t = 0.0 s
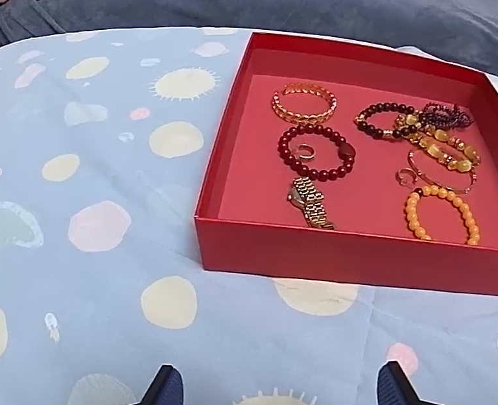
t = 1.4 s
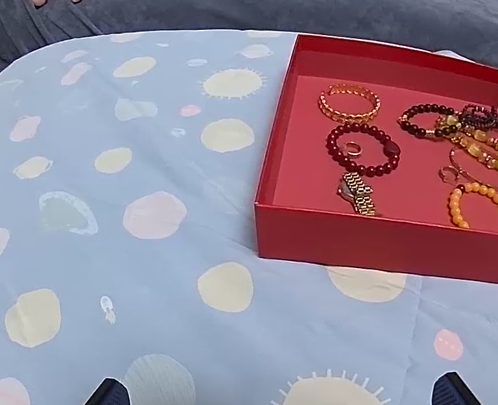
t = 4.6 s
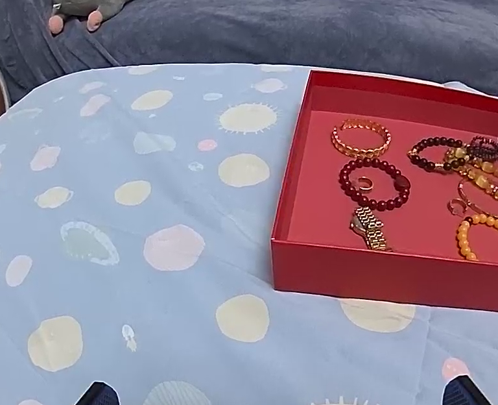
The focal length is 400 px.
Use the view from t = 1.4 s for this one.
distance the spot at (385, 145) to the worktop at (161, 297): 8.5 inches
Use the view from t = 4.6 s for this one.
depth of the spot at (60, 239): 12.2 inches
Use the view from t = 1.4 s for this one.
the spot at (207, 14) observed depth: 34.2 inches
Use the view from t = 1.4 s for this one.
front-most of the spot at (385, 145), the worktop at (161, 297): the worktop at (161, 297)
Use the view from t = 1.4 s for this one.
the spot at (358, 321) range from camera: 8.5 inches
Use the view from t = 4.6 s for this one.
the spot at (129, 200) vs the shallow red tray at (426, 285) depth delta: 4.6 inches
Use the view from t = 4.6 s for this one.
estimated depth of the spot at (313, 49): 34.2 inches
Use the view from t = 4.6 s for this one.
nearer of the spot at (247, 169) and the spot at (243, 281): the spot at (243, 281)
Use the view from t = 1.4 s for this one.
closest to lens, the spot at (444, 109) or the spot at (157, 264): the spot at (157, 264)
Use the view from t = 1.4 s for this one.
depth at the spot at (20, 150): 14.1 inches
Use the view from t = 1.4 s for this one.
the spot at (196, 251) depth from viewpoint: 10.0 inches
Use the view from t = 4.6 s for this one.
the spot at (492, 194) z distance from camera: 12.2 inches
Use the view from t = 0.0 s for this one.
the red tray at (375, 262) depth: 8.4 inches
